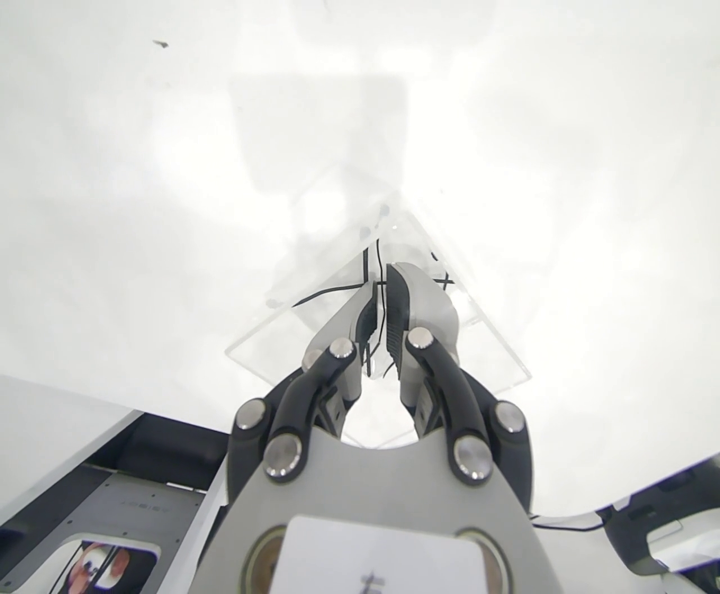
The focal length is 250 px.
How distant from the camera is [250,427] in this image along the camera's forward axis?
2.61 inches

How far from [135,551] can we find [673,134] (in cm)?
78.3

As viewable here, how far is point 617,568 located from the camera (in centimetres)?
219.1

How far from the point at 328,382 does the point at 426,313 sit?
45 millimetres

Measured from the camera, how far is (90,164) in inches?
4.24

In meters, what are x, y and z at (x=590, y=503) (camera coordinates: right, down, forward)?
(0.220, 0.238, 0.263)

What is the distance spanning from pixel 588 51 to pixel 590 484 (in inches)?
13.75

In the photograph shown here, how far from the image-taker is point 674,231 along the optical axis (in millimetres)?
122

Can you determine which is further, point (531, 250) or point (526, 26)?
point (531, 250)

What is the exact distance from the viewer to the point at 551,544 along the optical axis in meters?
1.919

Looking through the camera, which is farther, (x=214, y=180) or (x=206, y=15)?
(x=214, y=180)

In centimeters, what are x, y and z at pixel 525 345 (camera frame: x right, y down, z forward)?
(9.2, 4.3, 16.0)

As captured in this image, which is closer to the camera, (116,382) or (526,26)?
(526,26)

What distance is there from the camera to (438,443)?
6.0 centimetres

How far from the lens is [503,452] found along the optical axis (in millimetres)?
61

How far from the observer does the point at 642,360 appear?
0.165m

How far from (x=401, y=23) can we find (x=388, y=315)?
0.360ft

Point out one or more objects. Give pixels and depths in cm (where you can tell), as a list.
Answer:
- white table (167, 167): 10.9 cm
- clear plastic block (495, 349)
- thin black zip tie (380, 264)
